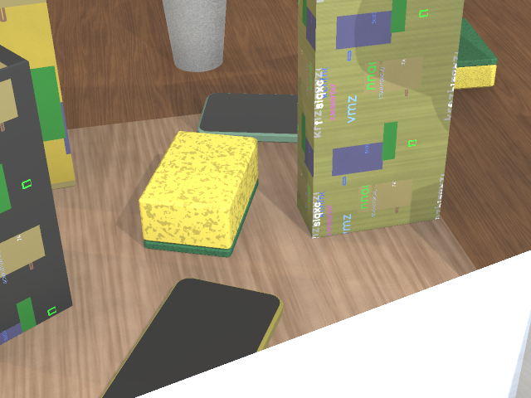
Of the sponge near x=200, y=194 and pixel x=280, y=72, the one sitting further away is pixel x=280, y=72.
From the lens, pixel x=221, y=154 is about 62.4 cm away.
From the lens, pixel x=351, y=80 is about 54.6 cm away.
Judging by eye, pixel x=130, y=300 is 55.7 cm from the camera.
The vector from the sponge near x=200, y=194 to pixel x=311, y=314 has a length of 10.9 cm.
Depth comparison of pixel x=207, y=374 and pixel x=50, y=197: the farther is pixel x=50, y=197.
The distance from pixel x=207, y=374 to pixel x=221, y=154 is 30.3 cm.
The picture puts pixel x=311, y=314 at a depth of 54.3 cm.
